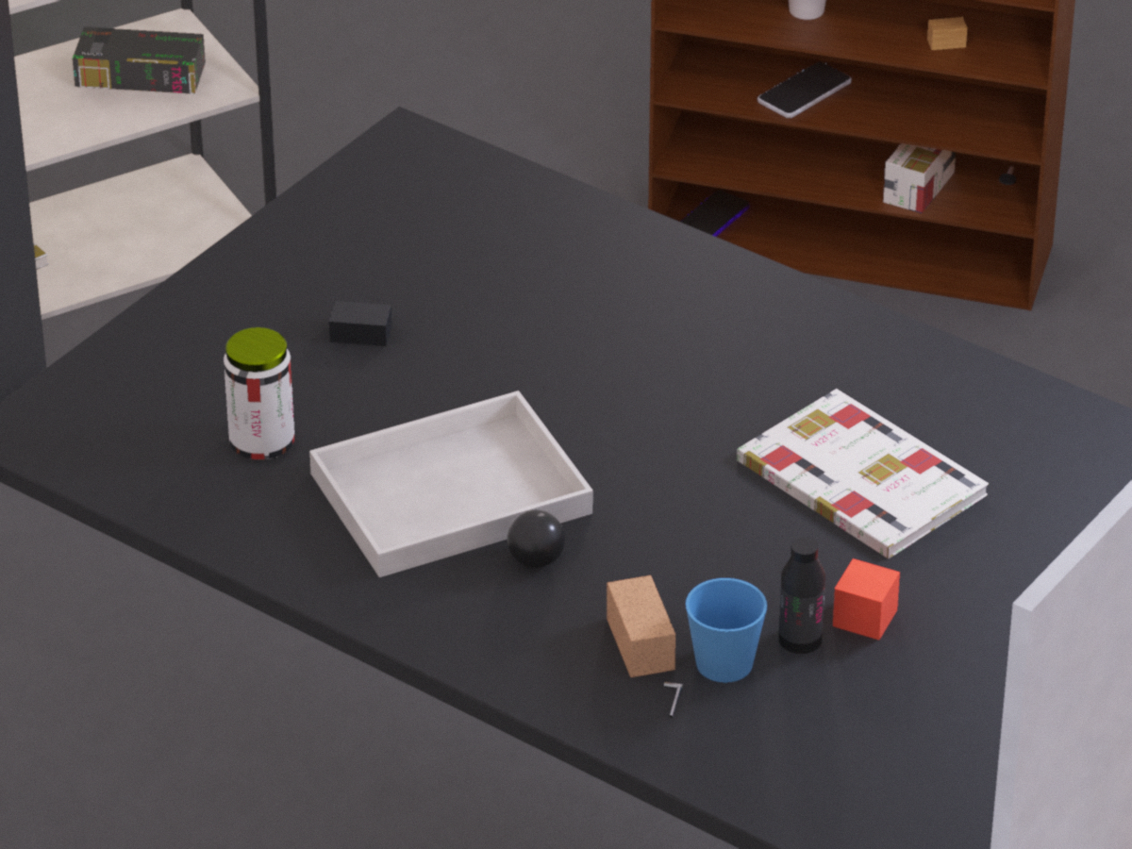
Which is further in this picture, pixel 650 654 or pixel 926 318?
pixel 926 318

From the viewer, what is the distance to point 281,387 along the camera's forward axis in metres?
4.70

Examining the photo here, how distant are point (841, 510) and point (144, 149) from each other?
97.59 inches

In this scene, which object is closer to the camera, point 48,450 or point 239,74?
point 48,450

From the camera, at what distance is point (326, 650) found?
5.82 meters

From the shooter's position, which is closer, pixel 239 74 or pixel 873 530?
pixel 873 530

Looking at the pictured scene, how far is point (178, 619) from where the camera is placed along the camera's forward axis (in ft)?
19.28

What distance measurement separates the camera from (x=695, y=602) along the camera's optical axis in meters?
4.44

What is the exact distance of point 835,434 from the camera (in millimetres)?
4765

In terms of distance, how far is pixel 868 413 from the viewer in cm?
479.6

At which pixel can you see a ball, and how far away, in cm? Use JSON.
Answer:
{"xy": [536, 539], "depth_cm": 455.6}

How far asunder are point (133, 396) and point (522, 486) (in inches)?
19.91

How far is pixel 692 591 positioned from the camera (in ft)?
14.54

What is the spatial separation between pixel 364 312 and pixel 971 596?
0.87 m

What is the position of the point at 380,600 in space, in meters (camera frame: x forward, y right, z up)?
(4.556, -0.212, -0.201)

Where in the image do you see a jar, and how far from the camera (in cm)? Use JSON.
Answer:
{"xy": [258, 393], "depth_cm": 468.6}

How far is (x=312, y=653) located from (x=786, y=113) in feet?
4.05

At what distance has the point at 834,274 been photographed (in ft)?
21.43

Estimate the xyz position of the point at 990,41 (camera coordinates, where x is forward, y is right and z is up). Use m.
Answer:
(6.296, 0.669, 0.603)
